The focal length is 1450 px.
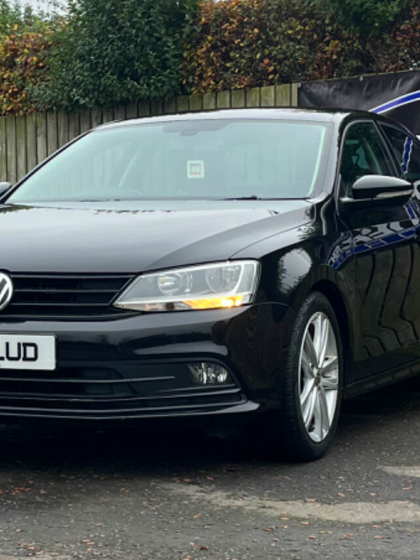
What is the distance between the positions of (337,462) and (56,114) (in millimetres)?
8480

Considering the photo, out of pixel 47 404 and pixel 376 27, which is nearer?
pixel 47 404

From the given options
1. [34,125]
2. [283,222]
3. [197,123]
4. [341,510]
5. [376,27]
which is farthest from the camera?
[34,125]

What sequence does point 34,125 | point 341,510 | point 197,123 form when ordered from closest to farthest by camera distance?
point 341,510 → point 197,123 → point 34,125

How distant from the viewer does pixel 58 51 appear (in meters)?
13.8

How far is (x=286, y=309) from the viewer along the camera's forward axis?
6037mm

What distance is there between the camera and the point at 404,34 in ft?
37.4

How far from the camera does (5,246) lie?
609 centimetres

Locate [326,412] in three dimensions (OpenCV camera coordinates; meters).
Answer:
(0.51, 0.59, 6.42)

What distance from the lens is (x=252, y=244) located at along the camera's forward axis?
237 inches

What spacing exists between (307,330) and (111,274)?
0.95 metres

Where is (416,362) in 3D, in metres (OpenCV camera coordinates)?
(1.10, 0.44, 7.80)

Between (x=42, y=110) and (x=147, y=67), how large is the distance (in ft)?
5.95

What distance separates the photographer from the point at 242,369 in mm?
5773

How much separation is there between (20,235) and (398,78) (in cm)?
546

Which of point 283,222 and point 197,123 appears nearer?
point 283,222

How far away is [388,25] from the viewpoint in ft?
37.6

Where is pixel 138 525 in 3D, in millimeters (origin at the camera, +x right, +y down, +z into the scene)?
(-249, 855, 5005)

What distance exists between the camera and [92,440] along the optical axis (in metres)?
6.71

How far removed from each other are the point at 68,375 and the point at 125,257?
1.76ft

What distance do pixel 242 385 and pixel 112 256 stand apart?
2.43 ft

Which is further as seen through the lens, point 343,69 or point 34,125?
point 34,125

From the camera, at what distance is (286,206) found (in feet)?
21.5
